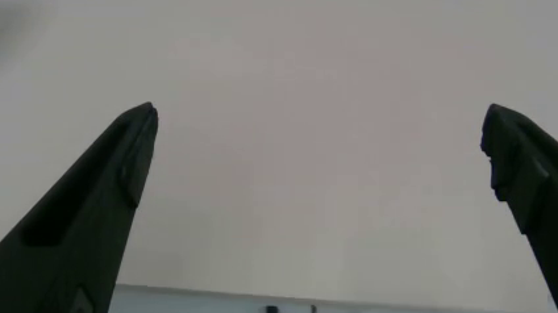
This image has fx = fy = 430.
Question: Figure out the depth difference between the spot at <363, 133> and the closer spot at <279, 268>
Answer: 2.5 inches

Question: Figure out the depth difference between the spot at <446, 72> and the closer spot at <316, 288>
Answer: 4.2 inches

Question: Figure out the depth difference between the spot at <461, 126> and the closer spot at <349, 297>
Answer: 3.0 inches

Question: How far away does the spot at <334, 197> sit from the point where this was shot?
Answer: 14.7 inches

Question: Next, the distance between the spot at <349, 297> and the spot at <461, 126>.
Answer: 7.7 inches

Question: The spot at <334, 197> from the spot at <446, 72>, distance?
Answer: 7.5 inches

Question: Please determine how far apart the spot at <363, 133> and the spot at <279, 268> are.
Answer: 5.9 inches

